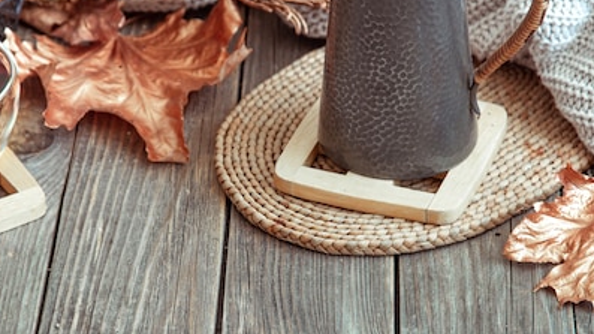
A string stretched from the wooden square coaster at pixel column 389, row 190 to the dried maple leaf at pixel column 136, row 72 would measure 18.3 centimeters.
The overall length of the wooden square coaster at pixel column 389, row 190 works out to 11.8 centimeters.
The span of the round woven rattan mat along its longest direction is 21.4 centimeters.
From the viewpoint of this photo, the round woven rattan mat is 98.3 centimeters away.
